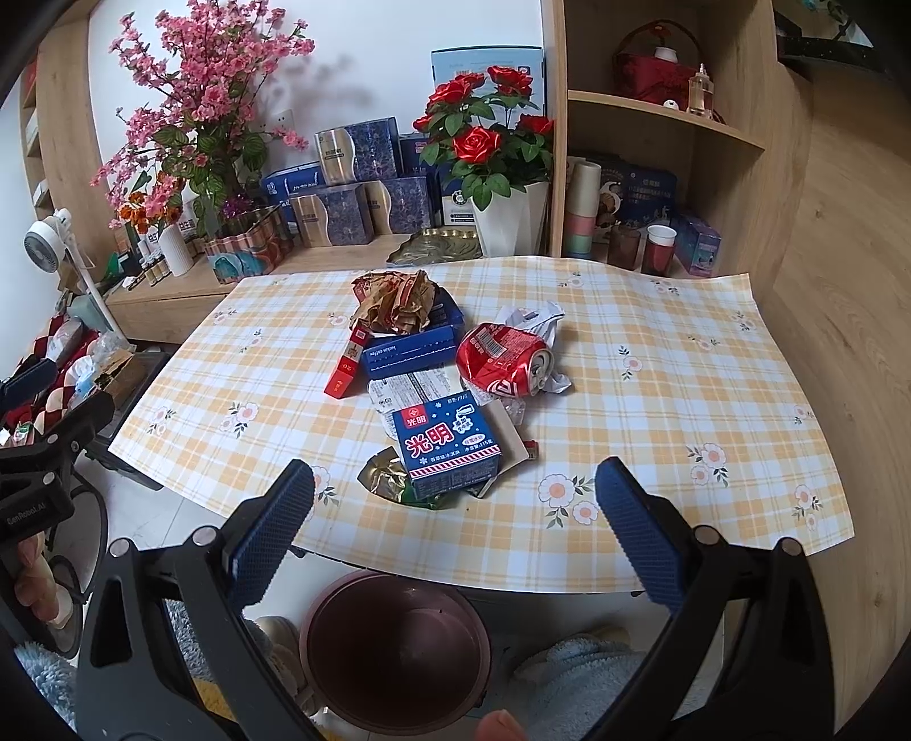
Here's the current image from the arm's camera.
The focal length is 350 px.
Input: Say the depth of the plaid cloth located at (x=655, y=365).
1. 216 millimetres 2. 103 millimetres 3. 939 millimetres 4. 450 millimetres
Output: 4
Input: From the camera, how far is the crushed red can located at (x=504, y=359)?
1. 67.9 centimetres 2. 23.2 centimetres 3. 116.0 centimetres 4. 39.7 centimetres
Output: 4
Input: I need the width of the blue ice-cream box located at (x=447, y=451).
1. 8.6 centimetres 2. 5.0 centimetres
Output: 1
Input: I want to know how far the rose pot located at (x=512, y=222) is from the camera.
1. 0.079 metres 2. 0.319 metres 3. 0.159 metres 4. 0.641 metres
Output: 4
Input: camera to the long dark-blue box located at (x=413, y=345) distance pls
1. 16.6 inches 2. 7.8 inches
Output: 1
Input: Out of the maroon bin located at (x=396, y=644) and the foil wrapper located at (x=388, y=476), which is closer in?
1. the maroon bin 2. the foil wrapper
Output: 2
